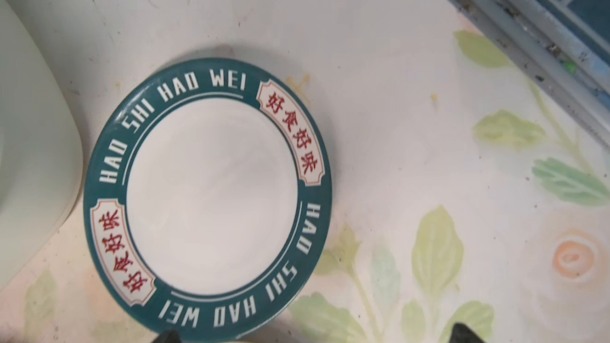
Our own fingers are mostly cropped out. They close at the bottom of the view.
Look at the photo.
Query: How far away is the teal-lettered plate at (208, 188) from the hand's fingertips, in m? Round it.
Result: Roughly 0.16 m.
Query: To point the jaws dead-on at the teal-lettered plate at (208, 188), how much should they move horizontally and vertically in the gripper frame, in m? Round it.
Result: Left by 0.07 m / down by 0.03 m.
